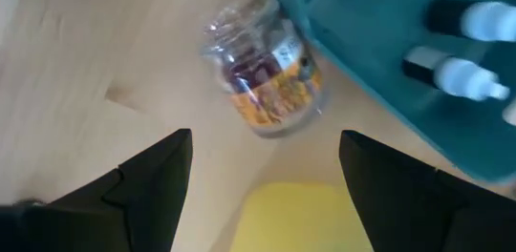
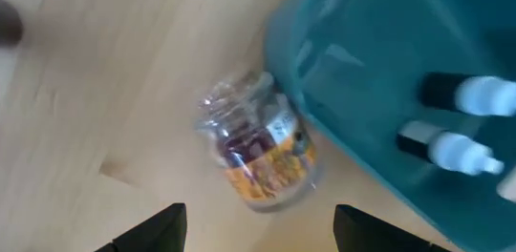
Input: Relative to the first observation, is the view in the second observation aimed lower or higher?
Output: Higher.
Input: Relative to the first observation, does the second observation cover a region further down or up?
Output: Up.
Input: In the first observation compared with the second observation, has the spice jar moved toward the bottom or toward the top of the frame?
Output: Toward the top.
